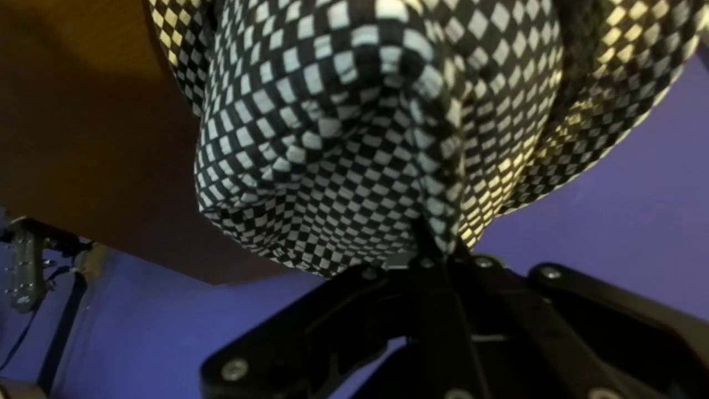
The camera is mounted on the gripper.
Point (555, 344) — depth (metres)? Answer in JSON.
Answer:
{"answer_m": 0.083}
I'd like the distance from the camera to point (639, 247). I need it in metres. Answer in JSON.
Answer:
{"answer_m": 0.415}
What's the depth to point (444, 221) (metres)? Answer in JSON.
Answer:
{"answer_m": 0.120}
